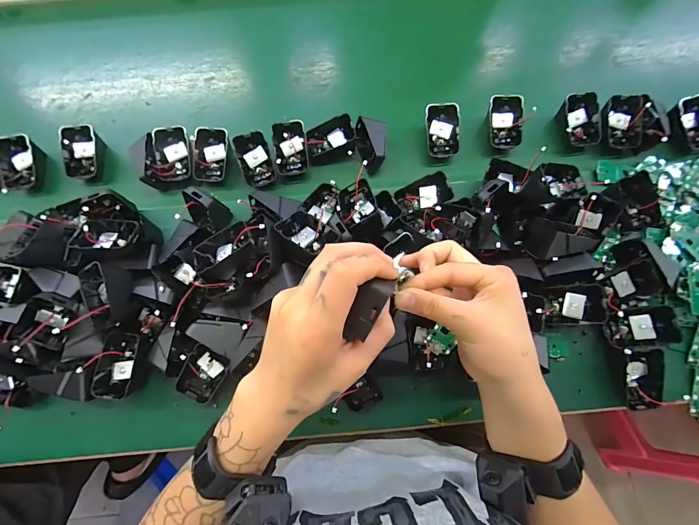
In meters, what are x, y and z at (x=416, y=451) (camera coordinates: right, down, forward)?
(0.081, 0.226, 0.413)

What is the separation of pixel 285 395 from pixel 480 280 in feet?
0.54

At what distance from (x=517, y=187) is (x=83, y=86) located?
0.66m

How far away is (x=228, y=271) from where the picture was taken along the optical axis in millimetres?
401

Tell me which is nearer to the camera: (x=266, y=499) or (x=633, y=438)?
(x=266, y=499)

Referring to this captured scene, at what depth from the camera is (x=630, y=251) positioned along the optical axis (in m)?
0.42

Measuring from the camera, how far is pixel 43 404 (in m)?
0.40

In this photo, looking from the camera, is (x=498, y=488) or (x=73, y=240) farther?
(x=73, y=240)

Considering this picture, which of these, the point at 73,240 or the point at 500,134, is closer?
the point at 73,240

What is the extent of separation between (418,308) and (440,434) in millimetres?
295

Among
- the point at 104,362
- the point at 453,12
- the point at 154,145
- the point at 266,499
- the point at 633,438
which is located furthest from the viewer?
the point at 633,438

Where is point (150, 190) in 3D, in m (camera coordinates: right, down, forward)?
(-0.277, -0.100, 0.481)

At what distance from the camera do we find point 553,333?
1.357ft

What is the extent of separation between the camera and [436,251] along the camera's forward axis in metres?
0.29

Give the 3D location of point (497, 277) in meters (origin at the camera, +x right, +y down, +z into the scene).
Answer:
(0.111, 0.011, 0.260)

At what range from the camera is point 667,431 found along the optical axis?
103.1cm

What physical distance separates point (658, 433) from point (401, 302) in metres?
1.32

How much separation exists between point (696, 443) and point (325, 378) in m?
1.31

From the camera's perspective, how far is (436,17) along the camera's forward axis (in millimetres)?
616

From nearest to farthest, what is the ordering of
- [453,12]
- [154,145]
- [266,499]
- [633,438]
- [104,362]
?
[266,499]
[104,362]
[154,145]
[453,12]
[633,438]

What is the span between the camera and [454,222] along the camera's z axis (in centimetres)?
40.8

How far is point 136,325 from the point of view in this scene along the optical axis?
1.321ft

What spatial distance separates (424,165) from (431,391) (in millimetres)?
304
